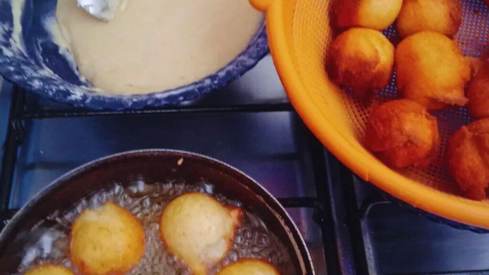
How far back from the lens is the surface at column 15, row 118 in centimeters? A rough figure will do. 55
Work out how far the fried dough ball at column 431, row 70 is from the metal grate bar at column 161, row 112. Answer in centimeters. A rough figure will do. 21
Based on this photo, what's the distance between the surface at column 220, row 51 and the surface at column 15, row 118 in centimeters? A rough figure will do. 17
